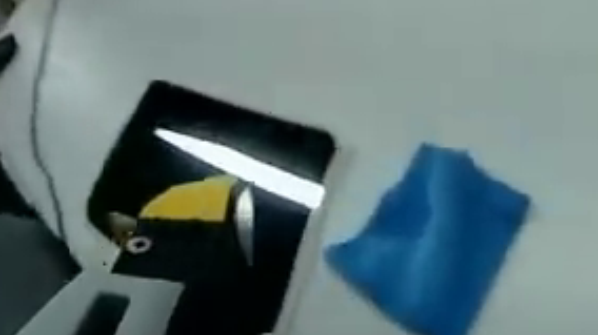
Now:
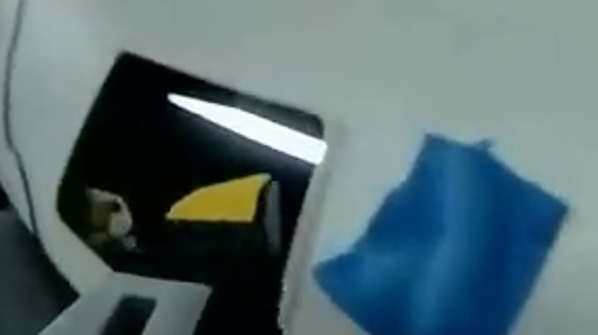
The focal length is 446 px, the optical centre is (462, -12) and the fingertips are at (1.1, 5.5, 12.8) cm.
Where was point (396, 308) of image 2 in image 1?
[392, 285]
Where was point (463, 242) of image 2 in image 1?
[445, 231]
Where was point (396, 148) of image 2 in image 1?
[396, 154]
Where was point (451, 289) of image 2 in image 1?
[435, 270]
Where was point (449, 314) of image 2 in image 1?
[433, 290]
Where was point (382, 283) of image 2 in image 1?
[381, 263]
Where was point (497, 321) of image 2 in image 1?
[474, 297]
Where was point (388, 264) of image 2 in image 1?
[387, 248]
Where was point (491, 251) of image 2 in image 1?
[465, 239]
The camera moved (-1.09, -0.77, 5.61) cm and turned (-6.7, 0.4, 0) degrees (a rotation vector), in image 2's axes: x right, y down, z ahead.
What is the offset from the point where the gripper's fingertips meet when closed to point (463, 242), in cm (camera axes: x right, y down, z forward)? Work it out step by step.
Same point in image 1: (445, 231)
Lens distortion: noticeable, but triangulation still works here
Without the rotation = (445, 231) rotated by (6.7, -0.4, 0) degrees = (443, 167)
Shift in y = 167 - 242 = -75 px
Pixels from centre = 167 - (-12) = 179 px
Depth = (focal length × move down - pixels from centre × move ahead) / shift = (446 × (-0.77) - 179 × 5.61) / (-75) = (-343.42 - 1004.19) / (-75) = -1347.61 / (-75) = 18.0 cm
Right of the camera ≈ 0.0 cm
Down from the camera ≈ 11.6 cm
From the fingertips = (right, down, depth) - fingertips = (0.0, 11.6, 18.0) - (1.1, 5.5, 12.8) = (-1.1, 6.1, 5.2) cm
Would the fingertips close on that exact spot? no
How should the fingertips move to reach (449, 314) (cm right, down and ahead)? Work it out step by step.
Same point in image 1: (433, 290)
Lens distortion: too large to triangulate
Depth by eye ≈ 15.3 cm
Right of the camera ≈ -0.6 cm
Down from the camera ≈ 13.9 cm
From the fingertips = (right, down, depth) - fingertips = (-0.6, 13.9, 15.3) - (1.1, 5.5, 12.8) = (-1.7, 8.4, 2.5) cm
Would the fingertips close on that exact spot? no
